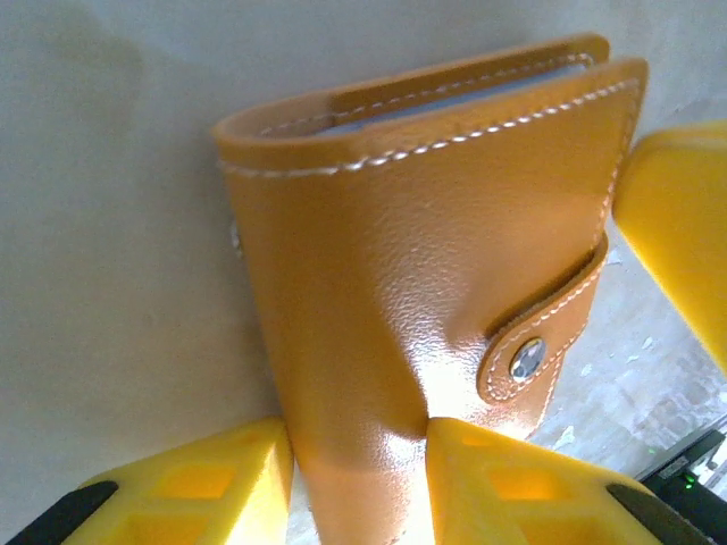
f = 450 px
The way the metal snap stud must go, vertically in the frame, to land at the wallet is up.
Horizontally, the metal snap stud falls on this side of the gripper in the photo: right
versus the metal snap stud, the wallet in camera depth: closer
